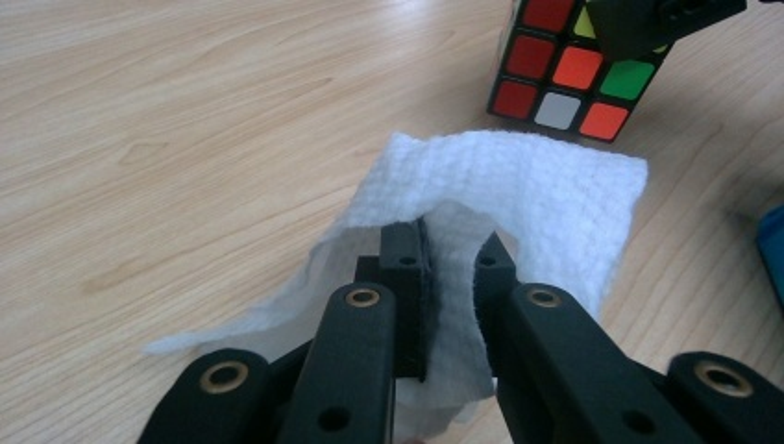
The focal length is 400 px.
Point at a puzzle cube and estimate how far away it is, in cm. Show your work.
Location: (579, 78)
Endpoints: (500, 48), (648, 84)
Apparent span = sqrt((648 - 500)^2 + (84 - 48)^2) = 152 px
True span: about 5.7 cm
Depth = focal length * true span / apparent span = 400 * 5.7 / 152 = 15.0 cm
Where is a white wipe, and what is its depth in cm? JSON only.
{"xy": [516, 198], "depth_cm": 8.6}
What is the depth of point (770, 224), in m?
0.168
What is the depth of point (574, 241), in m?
0.088
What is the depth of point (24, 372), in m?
0.122
